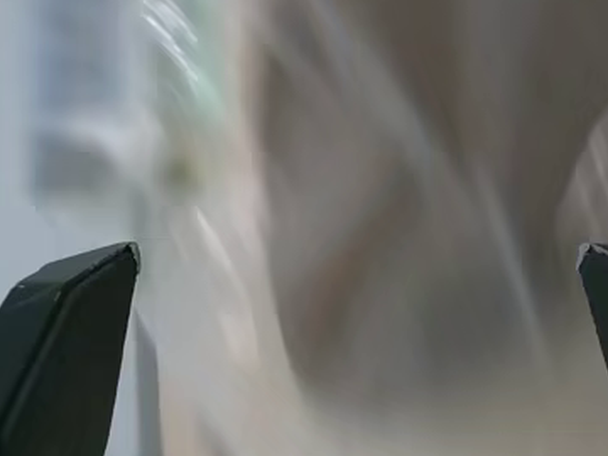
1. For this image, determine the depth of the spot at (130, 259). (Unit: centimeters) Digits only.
9.8
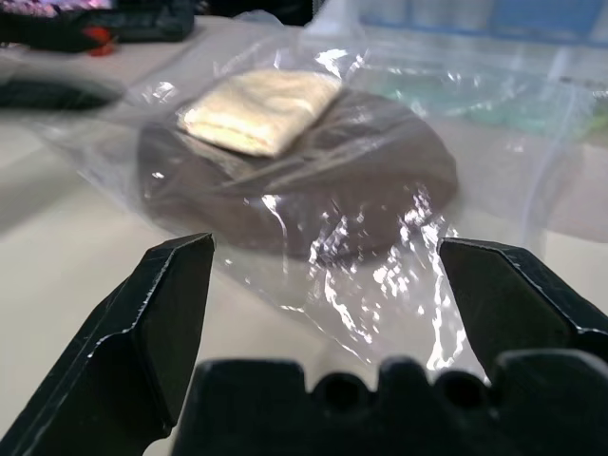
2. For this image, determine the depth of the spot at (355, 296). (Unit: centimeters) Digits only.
18.5
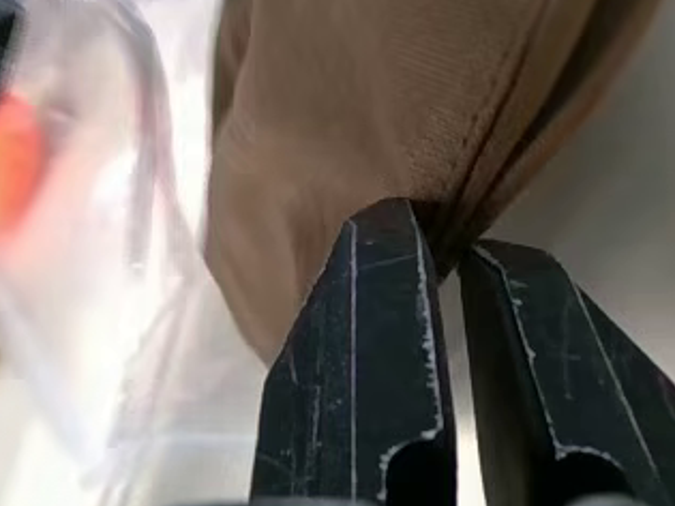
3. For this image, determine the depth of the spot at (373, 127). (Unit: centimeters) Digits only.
11.2
